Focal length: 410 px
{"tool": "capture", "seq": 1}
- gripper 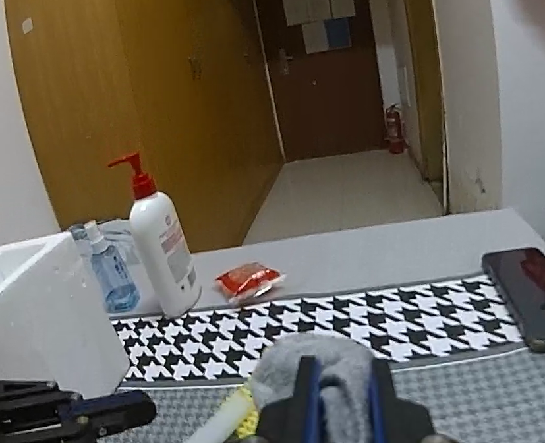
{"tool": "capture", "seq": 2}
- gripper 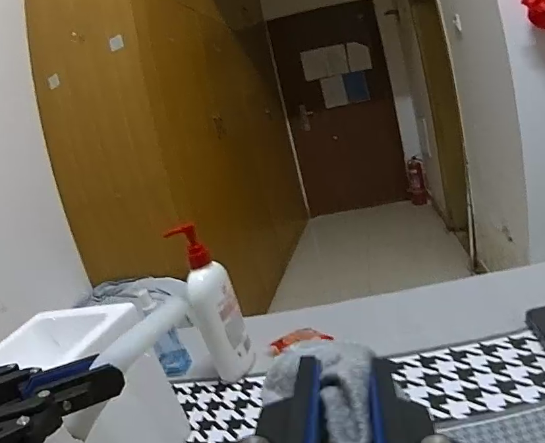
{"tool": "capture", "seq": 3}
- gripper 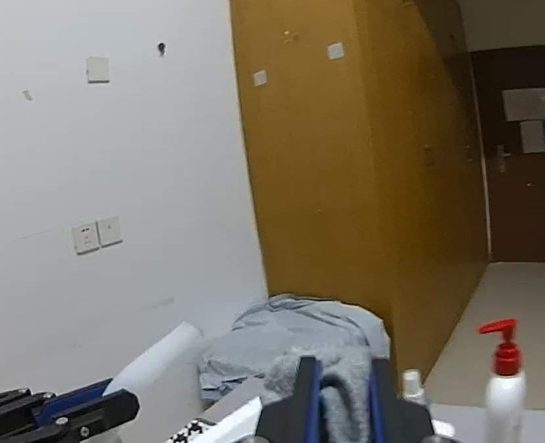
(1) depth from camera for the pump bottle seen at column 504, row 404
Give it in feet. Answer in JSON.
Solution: {"result_ft": 1.0}
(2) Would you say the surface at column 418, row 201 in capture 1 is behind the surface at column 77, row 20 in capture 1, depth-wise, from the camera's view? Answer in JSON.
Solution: {"result": true}
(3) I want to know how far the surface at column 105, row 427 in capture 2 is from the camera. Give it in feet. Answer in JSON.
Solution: {"result_ft": 1.0}
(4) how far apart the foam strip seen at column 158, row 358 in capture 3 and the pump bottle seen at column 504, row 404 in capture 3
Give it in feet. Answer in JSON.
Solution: {"result_ft": 1.0}
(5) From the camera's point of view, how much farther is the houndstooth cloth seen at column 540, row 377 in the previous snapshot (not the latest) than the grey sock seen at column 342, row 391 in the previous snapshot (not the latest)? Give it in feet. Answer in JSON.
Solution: {"result_ft": 0.7}
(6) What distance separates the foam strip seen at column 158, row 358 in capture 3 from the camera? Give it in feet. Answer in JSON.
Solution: {"result_ft": 0.7}
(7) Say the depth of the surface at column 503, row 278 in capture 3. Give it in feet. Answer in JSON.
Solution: {"result_ft": 9.6}
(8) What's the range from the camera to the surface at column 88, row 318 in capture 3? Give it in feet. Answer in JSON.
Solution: {"result_ft": 3.7}
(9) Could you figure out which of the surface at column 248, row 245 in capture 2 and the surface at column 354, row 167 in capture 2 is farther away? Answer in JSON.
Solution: {"result": "surface at column 354, row 167 in capture 2"}
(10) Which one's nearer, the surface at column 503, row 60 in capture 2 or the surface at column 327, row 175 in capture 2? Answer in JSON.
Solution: {"result": "surface at column 503, row 60 in capture 2"}
